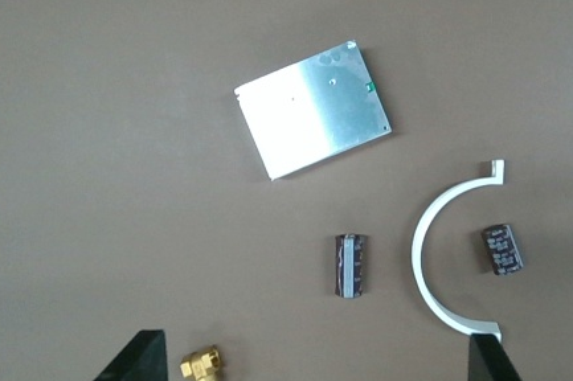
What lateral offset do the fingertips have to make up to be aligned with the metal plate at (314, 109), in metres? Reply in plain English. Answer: The off-center distance of the metal plate at (314, 109) from the gripper centerline is 0.025 m to the left.
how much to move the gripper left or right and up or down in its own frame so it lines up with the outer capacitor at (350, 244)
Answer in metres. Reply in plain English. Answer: In gripper coordinates, pointing the fingers straight at the outer capacitor at (350, 244) calls for a shift of 0.010 m to the right and 0.047 m down.
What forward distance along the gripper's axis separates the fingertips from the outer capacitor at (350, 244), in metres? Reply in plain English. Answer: The fingertips would draw even with the outer capacitor at (350, 244) after a forward move of 0.353 m.
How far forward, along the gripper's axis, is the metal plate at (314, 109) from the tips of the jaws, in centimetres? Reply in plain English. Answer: Along the gripper's pointing direction, the metal plate at (314, 109) lies ahead of the fingertips by 35.5 cm.
